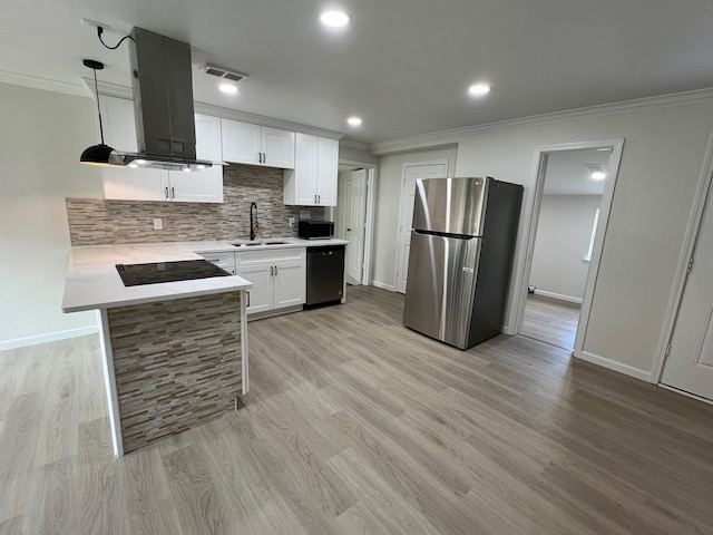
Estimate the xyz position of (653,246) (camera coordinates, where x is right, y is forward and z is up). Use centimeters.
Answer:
(259, 272, 18)

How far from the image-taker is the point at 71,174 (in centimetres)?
300

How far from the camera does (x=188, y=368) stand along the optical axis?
1958mm

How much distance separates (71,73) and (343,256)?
10.4ft

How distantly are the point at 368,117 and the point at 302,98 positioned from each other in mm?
870

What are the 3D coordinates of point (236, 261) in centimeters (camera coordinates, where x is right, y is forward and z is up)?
(-133, 346, 7)

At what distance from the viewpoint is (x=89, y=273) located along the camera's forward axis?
2061 mm

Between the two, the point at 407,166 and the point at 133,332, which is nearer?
the point at 133,332

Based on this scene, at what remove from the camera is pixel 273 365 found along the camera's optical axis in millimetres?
2799

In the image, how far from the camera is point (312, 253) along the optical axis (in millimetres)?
4090

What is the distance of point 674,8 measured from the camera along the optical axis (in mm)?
1477

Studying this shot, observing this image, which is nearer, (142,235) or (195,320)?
(195,320)

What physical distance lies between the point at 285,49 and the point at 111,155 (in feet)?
4.46

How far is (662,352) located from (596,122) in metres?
2.17

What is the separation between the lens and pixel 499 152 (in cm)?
365

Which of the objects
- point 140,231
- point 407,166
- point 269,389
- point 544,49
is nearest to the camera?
point 544,49

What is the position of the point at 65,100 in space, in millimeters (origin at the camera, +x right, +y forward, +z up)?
(-2708, 2896, 1548)

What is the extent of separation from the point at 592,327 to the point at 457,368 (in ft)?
4.81

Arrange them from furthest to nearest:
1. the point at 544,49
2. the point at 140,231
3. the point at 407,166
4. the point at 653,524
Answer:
the point at 407,166 → the point at 140,231 → the point at 544,49 → the point at 653,524

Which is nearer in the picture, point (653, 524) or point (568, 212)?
point (653, 524)

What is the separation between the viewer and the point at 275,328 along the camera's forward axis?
3605 millimetres

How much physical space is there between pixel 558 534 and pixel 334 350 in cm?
208

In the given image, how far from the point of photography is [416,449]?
1904mm
